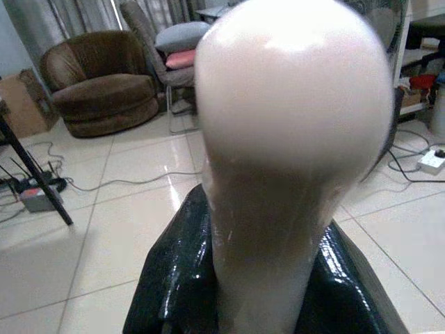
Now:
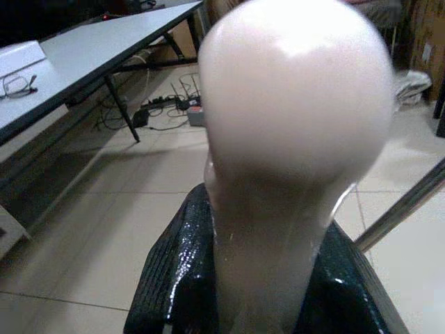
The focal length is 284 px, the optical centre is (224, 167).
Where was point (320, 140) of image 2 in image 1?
moved
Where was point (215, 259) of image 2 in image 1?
on the gripper
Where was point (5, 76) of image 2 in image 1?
out of view
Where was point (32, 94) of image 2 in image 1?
out of view
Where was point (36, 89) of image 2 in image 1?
out of view
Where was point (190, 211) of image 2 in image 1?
on the gripper
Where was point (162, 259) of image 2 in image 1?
on the gripper
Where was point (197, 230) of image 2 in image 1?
on the gripper
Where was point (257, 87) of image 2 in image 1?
moved
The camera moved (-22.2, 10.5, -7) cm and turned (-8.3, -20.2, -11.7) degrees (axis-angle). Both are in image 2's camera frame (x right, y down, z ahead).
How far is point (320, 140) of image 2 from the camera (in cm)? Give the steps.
Match in image 1: it moved, so can't triangulate
Depth ≈ 5.7 cm
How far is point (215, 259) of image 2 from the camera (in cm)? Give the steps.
Match in image 1: it moves with the camera, so can't triangulate
Depth ≈ 6.2 cm
